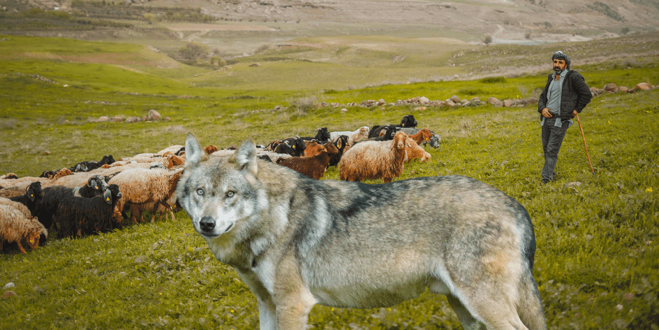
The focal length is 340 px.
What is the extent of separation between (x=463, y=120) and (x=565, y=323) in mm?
17266

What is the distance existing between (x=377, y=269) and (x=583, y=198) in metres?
6.02

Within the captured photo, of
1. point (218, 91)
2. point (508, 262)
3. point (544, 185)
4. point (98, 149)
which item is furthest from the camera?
point (218, 91)

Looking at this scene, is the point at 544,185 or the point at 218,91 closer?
the point at 544,185

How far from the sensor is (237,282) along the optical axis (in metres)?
5.99

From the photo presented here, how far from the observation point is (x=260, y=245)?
3.37 m

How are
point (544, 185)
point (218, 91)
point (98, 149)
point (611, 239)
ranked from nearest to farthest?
point (611, 239) < point (544, 185) < point (98, 149) < point (218, 91)

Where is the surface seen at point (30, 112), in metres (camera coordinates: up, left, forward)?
(6.38, 36.58, 40.63)

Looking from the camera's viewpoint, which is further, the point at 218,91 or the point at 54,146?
the point at 218,91

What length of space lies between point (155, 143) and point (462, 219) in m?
26.9

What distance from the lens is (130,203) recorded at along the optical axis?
10.7 m

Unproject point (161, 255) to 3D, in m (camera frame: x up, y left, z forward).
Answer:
(-2.03, 3.78, 7.57)

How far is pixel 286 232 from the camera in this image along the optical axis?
340 cm

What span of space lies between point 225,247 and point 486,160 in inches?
422

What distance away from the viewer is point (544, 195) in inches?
304

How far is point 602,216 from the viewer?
6.03 meters

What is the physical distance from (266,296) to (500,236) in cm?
249

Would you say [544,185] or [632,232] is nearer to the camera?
[632,232]

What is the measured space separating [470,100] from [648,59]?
20183mm

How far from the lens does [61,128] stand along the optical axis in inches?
1365

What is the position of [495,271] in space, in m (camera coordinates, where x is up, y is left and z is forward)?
(-0.95, -1.48, 3.06)

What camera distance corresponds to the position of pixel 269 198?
134 inches

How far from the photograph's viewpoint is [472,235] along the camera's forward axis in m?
3.08
